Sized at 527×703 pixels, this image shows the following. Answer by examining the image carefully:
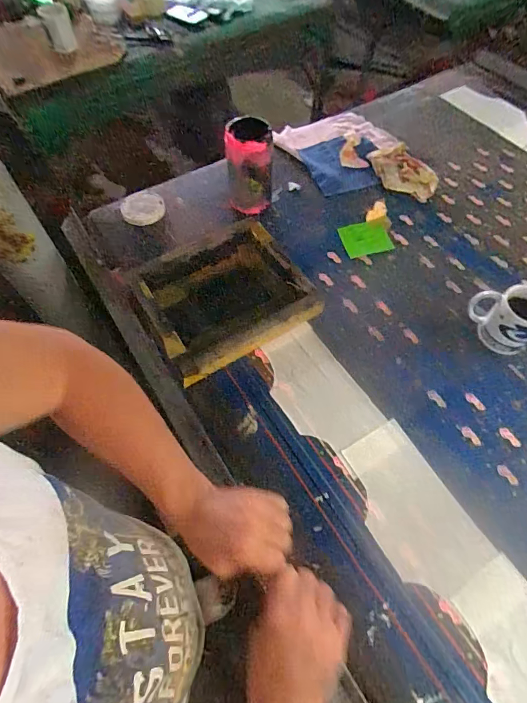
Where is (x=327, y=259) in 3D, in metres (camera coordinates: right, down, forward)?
(0.136, -0.195, 0.841)

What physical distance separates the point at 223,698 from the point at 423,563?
1154 mm

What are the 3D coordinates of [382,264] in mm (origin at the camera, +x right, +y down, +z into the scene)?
(250, -184, 840)

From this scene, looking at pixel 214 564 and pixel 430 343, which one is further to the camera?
pixel 430 343

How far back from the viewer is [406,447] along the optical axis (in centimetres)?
63.0

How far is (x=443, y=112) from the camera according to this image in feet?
3.744

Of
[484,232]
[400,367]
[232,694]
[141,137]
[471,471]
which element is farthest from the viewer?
[141,137]

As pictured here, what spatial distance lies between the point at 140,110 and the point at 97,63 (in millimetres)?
181

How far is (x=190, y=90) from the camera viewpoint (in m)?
1.431

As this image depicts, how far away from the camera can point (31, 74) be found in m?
1.325

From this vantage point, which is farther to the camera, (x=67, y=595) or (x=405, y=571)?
(x=405, y=571)

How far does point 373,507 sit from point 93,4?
6.008 feet

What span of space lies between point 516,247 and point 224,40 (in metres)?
1.236

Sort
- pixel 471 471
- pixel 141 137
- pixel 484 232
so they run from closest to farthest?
pixel 471 471
pixel 484 232
pixel 141 137

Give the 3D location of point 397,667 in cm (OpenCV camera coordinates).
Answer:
(16.9, 39.8, 50.2)

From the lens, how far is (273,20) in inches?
60.22

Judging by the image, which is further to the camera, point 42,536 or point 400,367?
point 400,367

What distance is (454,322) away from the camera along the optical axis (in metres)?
0.751

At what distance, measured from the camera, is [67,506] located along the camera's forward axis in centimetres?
33.4

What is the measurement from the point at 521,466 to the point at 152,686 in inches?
22.97

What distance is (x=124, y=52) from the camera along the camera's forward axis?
1.308m

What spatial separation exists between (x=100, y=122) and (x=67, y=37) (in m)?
0.245

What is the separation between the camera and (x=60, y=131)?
4.575 ft
